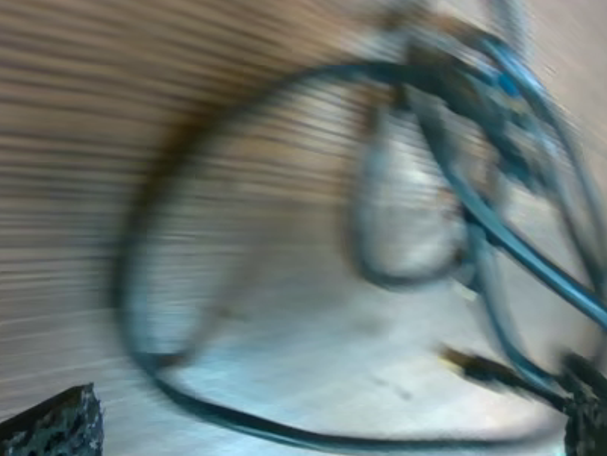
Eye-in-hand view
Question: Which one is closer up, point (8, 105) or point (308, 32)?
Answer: point (8, 105)

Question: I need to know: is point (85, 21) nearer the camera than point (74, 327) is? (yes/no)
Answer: yes

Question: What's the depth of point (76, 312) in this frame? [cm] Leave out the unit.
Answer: 11.8

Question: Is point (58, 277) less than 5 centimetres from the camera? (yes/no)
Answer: no

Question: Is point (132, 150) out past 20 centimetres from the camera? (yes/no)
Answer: no

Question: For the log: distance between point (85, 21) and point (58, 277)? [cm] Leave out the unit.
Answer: 5.4

